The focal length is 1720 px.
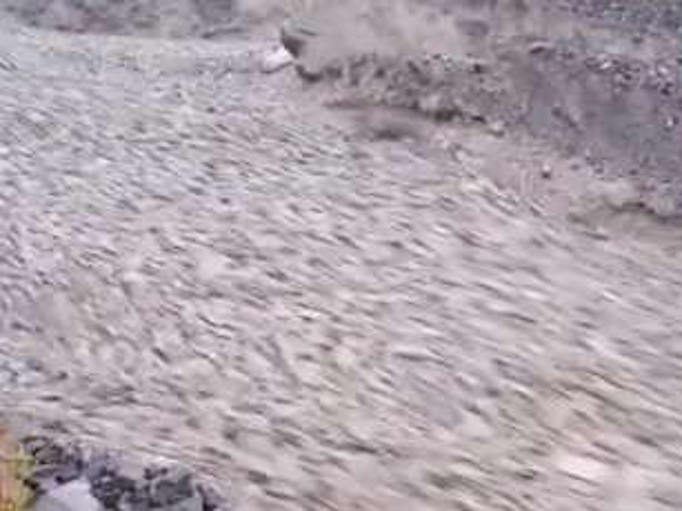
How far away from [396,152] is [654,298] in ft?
6.77

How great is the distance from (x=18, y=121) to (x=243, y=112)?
1.53 meters

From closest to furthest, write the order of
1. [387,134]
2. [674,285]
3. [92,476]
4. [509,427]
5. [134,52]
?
1. [92,476]
2. [509,427]
3. [674,285]
4. [387,134]
5. [134,52]

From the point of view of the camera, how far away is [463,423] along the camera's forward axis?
6.40 meters

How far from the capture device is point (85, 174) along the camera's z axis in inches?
332

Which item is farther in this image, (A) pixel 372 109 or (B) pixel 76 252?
(A) pixel 372 109

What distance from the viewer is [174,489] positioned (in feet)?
17.4

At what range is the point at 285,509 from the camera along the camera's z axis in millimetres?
5397

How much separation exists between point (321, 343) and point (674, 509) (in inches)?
66.5

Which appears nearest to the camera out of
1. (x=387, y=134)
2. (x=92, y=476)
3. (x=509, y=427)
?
(x=92, y=476)

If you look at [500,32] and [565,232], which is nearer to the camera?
[565,232]

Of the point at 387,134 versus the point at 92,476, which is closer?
the point at 92,476

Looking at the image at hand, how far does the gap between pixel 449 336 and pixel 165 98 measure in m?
3.60

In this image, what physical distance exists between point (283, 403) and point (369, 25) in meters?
6.21

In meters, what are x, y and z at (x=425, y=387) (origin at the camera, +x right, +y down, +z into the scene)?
(0.33, 0.51, 6.63)

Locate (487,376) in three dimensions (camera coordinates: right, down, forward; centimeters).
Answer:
(58, 48, 681)

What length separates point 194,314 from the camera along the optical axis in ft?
23.1

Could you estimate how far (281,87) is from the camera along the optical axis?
35.1 feet

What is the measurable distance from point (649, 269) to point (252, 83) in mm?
3318

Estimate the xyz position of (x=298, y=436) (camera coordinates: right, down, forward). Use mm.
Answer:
(-149, 638, 6028)

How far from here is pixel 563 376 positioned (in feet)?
22.7

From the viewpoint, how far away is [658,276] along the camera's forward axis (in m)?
8.39

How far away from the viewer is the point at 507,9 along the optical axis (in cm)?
1492
